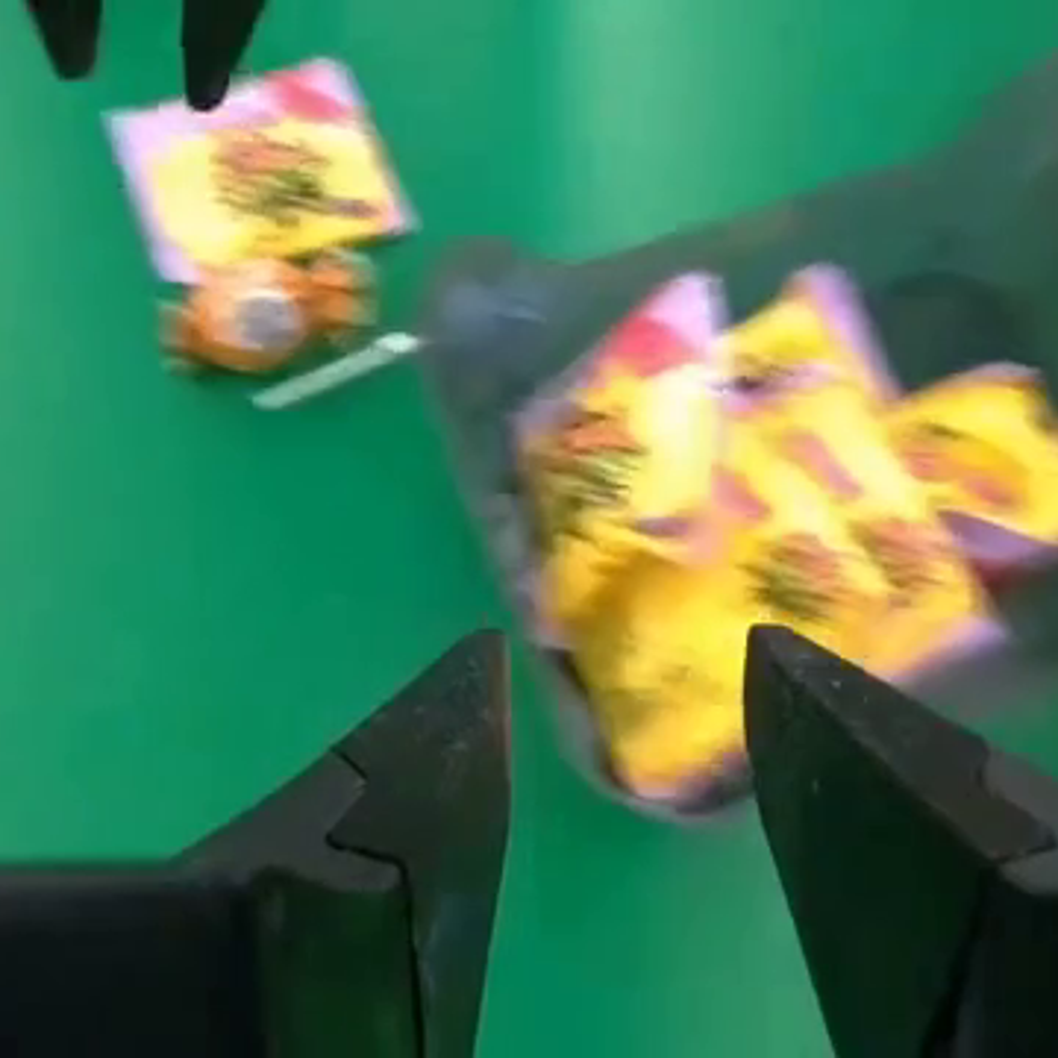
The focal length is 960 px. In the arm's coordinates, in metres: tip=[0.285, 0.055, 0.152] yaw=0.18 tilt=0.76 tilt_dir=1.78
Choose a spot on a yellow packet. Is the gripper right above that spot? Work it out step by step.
Yellow packet: pixel (257, 177)
Where the gripper would land: (590, 821)
Offset right in the picture ≈ -0.106 m
Offset up in the picture ≈ 0.204 m
Picture right, in the arm's axes = (cos(yaw), sin(yaw)) = (cos(0.18), sin(0.18)) = (0.984, 0.179)
Picture up, in the arm's axes = (-sin(yaw), cos(yaw)) = (-0.179, 0.984)
Move = offset right * picture right + offset up * picture up = -0.106 * (0.984, 0.179) + 0.204 * (-0.179, 0.984) = (-0.141, 0.182) m
Goal = tip + move = (0.285, 0.055) + (-0.141, 0.182) = (0.144, 0.237) m
Distance to move = sqrt((-0.141)^2 + 0.182^2) = 0.230 m
Lined up (within 0.02 m)? 0.230 >= 0.02, so no
